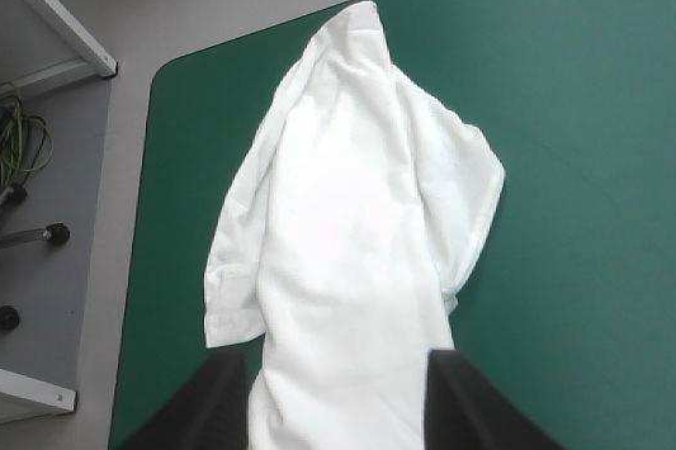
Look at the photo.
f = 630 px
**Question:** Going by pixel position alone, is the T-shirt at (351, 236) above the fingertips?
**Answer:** yes

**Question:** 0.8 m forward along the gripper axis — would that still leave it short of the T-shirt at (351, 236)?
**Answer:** no

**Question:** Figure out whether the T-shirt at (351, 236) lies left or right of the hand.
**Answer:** right

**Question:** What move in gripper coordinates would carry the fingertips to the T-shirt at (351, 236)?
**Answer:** 0.016 m to the right; 0.108 m down; 0.357 m forward

